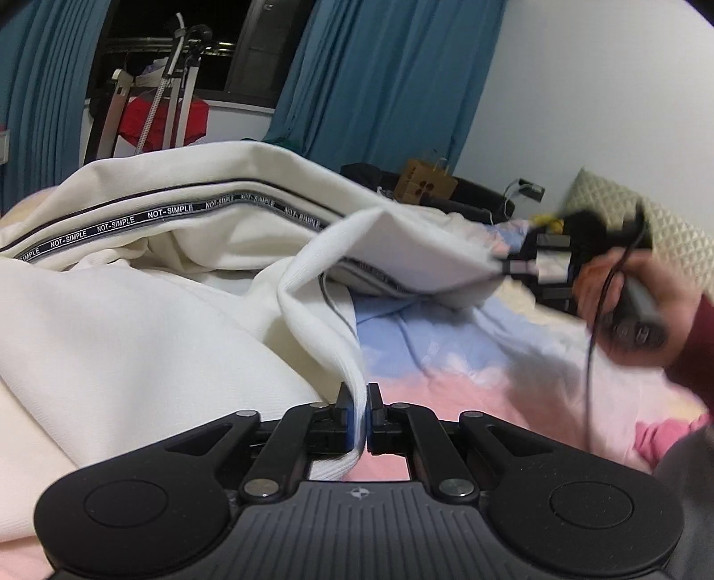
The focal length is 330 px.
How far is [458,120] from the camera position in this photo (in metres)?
2.06

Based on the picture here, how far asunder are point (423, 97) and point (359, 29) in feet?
2.10

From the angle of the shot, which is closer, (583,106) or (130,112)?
(130,112)

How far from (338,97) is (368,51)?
0.37 m

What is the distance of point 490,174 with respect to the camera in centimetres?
203.7

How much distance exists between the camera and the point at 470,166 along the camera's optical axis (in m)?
2.15

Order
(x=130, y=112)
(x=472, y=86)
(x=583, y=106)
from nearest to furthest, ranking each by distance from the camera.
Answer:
(x=130, y=112) → (x=583, y=106) → (x=472, y=86)

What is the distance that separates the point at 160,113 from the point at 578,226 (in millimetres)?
1520

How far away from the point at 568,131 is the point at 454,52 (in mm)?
945

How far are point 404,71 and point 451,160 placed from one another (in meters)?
0.76

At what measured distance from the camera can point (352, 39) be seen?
1471mm

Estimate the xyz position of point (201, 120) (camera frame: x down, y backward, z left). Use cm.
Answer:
(-88.9, -123.7, 73.3)

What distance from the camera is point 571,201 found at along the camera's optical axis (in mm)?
1566

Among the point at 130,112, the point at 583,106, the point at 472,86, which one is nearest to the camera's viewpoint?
the point at 130,112

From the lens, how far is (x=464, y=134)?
83.20 inches

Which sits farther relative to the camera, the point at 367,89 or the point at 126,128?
the point at 367,89

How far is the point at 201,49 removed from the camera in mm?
854

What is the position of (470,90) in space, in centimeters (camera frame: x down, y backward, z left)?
(-160.4, -193.9, -80.8)

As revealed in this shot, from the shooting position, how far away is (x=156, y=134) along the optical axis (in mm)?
1093

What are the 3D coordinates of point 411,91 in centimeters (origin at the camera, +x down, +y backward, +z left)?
(-142.8, -180.9, -34.0)

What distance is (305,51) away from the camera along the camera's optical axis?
4.638ft

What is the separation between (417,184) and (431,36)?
109.2 centimetres
